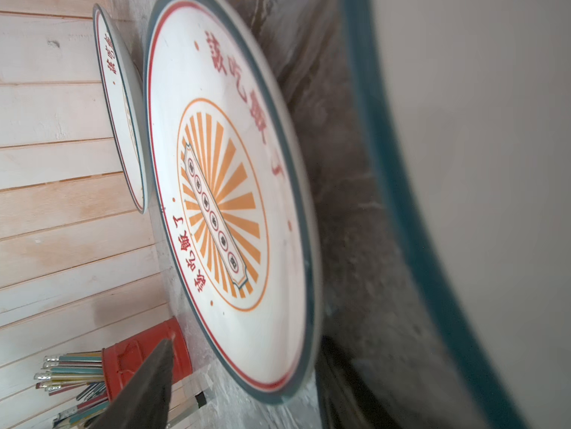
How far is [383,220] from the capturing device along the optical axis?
6.7 centimetres

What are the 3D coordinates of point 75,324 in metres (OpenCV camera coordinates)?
(-0.384, 0.190, 0.406)

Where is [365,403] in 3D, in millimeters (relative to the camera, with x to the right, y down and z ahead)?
(19, 44, 68)

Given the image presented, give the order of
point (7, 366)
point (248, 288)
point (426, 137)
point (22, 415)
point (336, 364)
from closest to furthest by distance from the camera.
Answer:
1. point (426, 137)
2. point (336, 364)
3. point (248, 288)
4. point (7, 366)
5. point (22, 415)

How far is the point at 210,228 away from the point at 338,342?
93 mm

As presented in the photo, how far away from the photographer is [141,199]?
293 mm

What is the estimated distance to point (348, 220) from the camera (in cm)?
7.5

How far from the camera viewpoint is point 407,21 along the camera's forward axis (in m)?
0.052

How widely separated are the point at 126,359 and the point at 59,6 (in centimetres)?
43.7

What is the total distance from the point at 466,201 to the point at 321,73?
0.044 m

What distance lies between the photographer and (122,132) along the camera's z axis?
1.050ft

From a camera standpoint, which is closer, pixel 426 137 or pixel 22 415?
pixel 426 137

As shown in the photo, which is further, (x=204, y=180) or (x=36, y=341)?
(x=36, y=341)

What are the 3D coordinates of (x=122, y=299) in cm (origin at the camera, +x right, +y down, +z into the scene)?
(-31.4, 15.4, 44.3)

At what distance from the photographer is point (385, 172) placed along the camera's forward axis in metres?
0.063

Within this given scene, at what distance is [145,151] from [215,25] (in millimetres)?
161

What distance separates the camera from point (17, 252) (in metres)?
0.313

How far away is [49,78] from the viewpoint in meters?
0.267

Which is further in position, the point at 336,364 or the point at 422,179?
the point at 336,364

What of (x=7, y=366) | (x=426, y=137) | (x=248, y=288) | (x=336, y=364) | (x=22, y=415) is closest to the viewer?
(x=426, y=137)

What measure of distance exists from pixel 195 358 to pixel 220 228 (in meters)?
0.289

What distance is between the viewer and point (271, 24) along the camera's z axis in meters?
0.078

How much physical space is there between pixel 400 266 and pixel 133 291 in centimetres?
51.8
